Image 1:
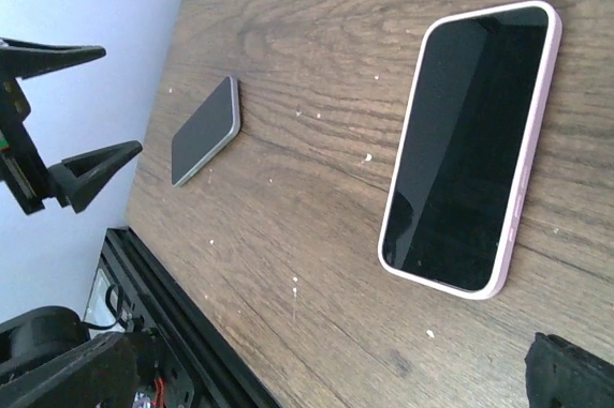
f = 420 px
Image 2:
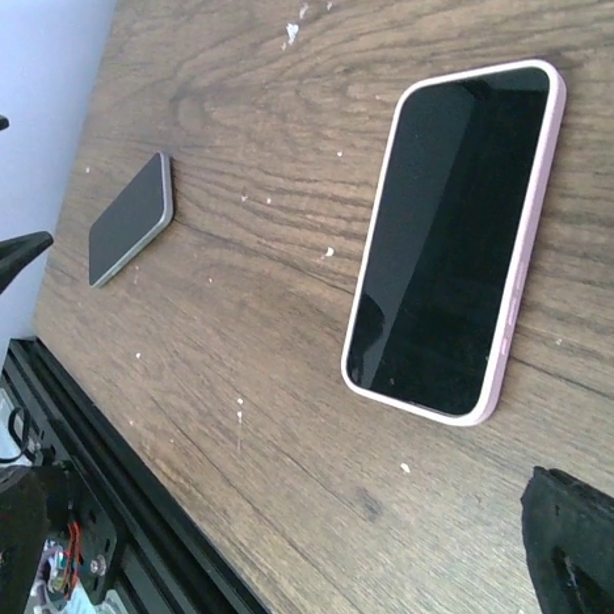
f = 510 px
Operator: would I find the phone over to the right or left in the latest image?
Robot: right
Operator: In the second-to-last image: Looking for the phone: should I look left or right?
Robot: right
